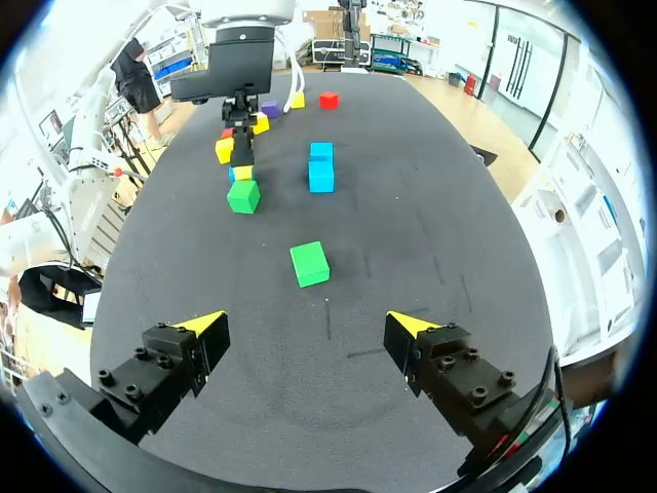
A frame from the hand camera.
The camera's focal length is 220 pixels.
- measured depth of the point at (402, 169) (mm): 302
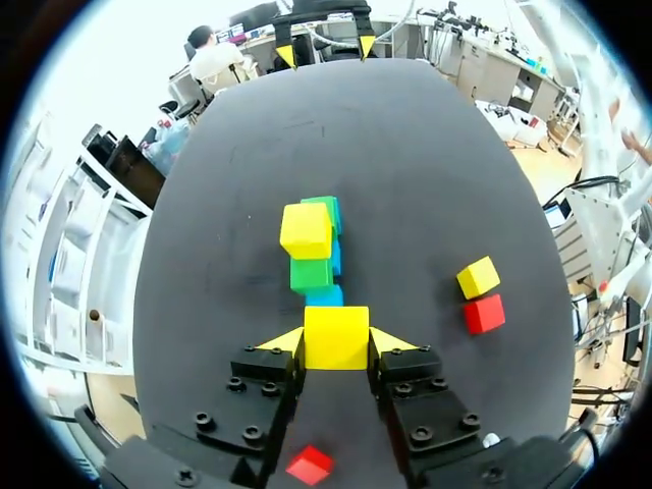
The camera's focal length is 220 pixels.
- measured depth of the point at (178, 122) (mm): 1270
